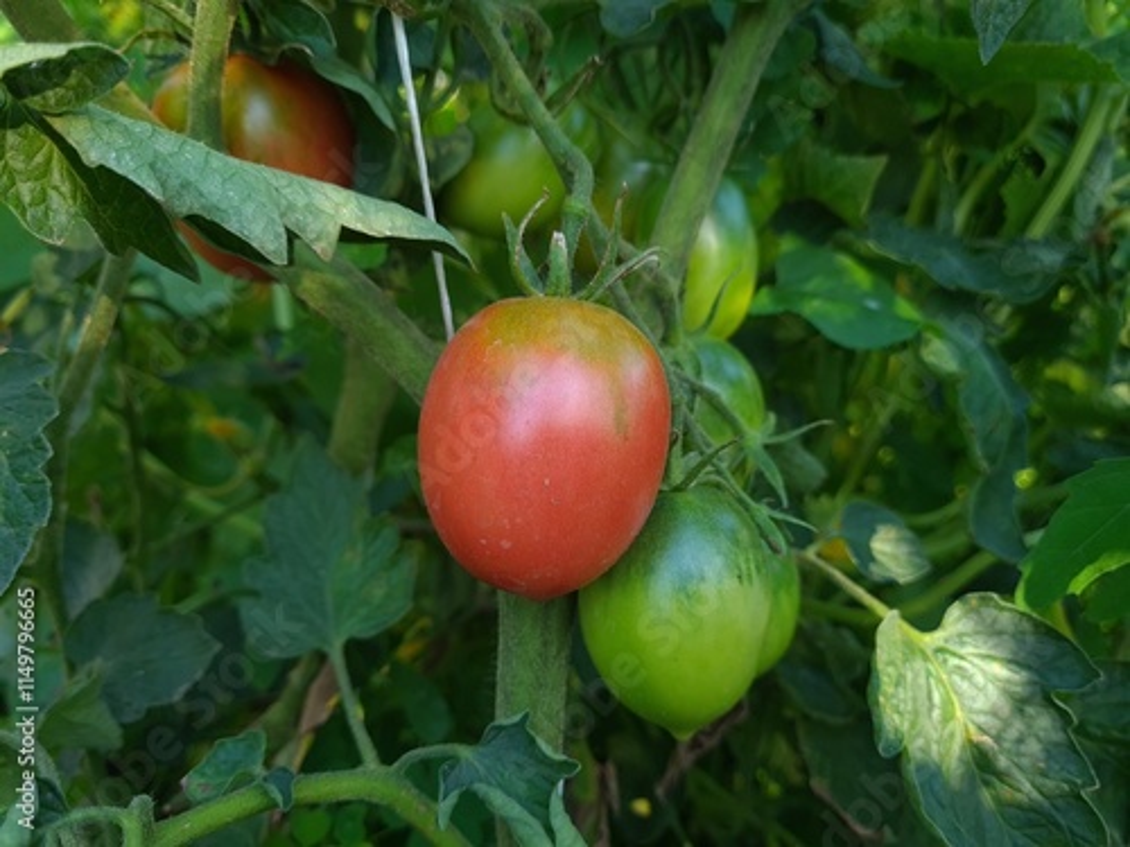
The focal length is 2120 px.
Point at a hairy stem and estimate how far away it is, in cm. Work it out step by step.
Pixel: (64, 418)
Edge pixels: (59, 631), (109, 256)
Apparent size = √((109 - 59)² + (631 - 256)²) = 378 px
True size ≈ 10.3 cm
Depth = focal length × true size / apparent size = 2120 × 10.3 / 378 = 57.8 cm
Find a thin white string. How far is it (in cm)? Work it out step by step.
Pixel: (421, 163)
Edge pixels: (396, 14), (450, 337)
Apparent size = √((450 - 396)² + (337 - 14)²) = 327 px
True size ≈ 8.2 cm
Depth = focal length × true size / apparent size = 2120 × 8.2 / 327 = 53.2 cm
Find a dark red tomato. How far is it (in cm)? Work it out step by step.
Pixel: (543, 443)
Edge pixels: (518, 592), (566, 299)
Apparent size = √((566 - 518)² + (592 - 299)²) = 297 px
True size ≈ 6.6 cm
Depth = focal length × true size / apparent size = 2120 × 6.6 / 297 = 47.1 cm
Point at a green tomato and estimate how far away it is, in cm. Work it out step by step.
Pixel: (683, 610)
Edge pixels: (654, 721), (715, 489)
Apparent size = √((715 - 654)² + (721 - 489)²) = 240 px
True size ≈ 5.6 cm
Depth = focal length × true size / apparent size = 2120 × 5.6 / 240 = 49.5 cm
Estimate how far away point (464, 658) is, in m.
0.72
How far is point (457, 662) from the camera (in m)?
0.71
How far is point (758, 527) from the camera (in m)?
0.51
